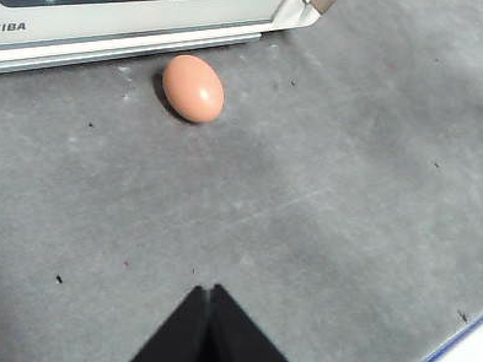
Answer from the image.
[INFO] required jaw opening for the egg near column 191, row 80 (meters): 0.05
